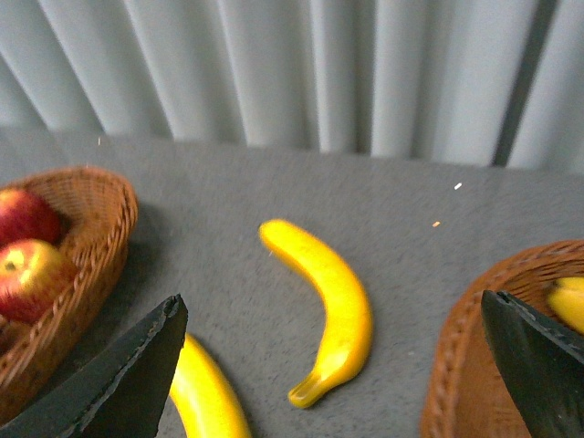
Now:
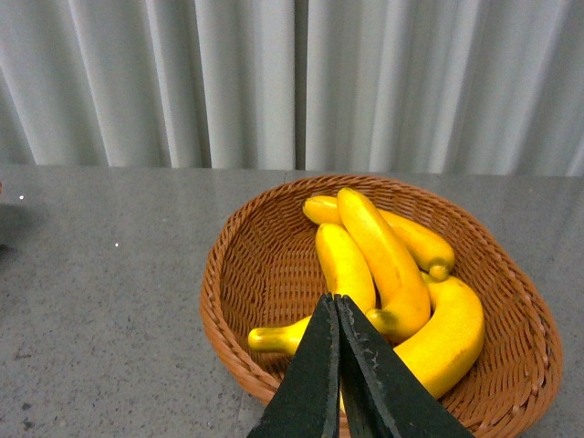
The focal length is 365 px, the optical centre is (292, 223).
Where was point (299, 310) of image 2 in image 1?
out of view
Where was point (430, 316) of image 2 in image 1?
out of view
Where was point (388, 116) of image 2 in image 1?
out of view
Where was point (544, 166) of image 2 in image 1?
out of view
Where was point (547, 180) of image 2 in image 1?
out of view
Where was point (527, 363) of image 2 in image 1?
out of view
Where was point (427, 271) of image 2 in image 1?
out of view
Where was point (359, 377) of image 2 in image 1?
on the gripper
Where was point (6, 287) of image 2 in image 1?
hidden
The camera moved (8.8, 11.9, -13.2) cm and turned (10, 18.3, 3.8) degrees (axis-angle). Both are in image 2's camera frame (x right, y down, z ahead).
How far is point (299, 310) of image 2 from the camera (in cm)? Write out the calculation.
Same point in image 1: out of view, so can't triangulate
Depth ≈ 33.0 cm
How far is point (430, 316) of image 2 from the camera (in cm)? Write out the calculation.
Same point in image 1: out of view, so can't triangulate
Depth ≈ 29.6 cm
